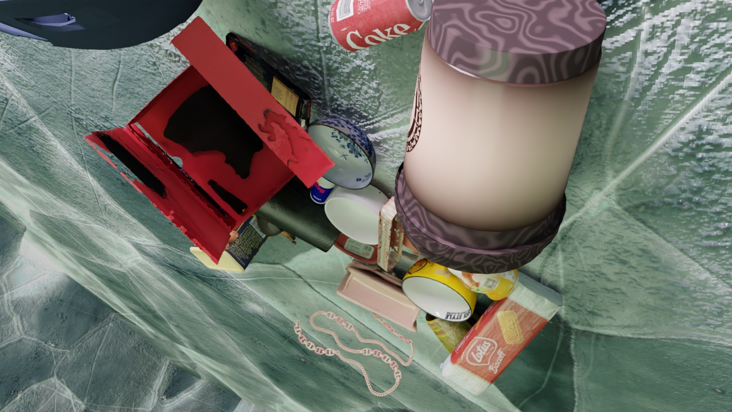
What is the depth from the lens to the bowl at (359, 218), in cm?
78.0
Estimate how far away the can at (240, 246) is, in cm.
105.1
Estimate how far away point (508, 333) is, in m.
0.779
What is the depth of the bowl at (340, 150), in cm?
69.3
